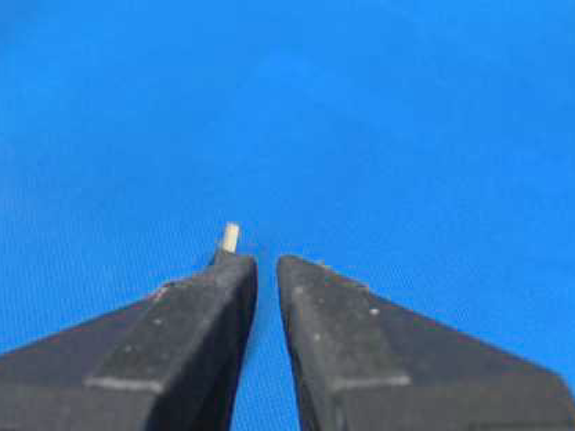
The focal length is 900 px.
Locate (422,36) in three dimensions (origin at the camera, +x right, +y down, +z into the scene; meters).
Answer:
(0.055, -0.073, 0.367)

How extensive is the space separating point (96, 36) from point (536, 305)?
183mm

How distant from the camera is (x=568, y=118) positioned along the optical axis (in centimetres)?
35.2

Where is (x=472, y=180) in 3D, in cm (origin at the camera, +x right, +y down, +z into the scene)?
(6.6, -1.3, 31.9)

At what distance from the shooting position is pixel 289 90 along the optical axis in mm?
332

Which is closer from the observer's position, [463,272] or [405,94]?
[463,272]

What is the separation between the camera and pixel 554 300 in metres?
0.291

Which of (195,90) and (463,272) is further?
(195,90)

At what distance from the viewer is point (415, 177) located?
31.5 cm

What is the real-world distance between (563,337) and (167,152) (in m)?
0.142

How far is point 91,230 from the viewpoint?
276 millimetres

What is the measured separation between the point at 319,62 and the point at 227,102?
4.5 cm

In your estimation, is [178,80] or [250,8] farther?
[250,8]

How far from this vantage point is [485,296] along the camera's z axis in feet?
0.940

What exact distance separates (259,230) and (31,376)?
20.7 centimetres

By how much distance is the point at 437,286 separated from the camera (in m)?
0.285

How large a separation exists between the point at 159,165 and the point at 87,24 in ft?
0.241

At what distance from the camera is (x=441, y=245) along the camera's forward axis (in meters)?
0.297

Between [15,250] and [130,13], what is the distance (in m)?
0.119

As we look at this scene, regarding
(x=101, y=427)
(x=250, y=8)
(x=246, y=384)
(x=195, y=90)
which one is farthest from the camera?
(x=250, y=8)

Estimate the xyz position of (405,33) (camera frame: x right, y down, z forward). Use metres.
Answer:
(0.048, -0.074, 0.366)

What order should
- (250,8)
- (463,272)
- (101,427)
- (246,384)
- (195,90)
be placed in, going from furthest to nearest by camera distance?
(250,8)
(195,90)
(463,272)
(246,384)
(101,427)

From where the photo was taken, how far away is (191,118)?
314mm
